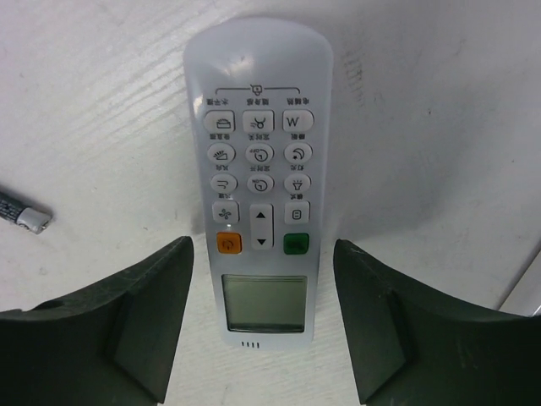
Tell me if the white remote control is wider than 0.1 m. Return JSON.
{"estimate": false}
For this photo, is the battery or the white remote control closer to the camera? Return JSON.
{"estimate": "white remote control"}
